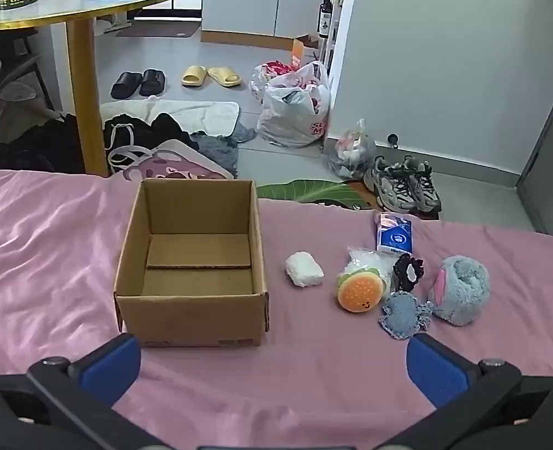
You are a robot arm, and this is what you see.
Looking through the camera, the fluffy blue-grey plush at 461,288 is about 18.3 inches away.
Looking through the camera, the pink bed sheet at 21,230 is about 20.5 inches away.
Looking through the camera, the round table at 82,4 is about 25.5 inches away.
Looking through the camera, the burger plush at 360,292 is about 18.7 inches away.
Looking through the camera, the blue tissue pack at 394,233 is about 22.5 inches away.
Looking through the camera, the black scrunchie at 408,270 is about 20.0 inches away.
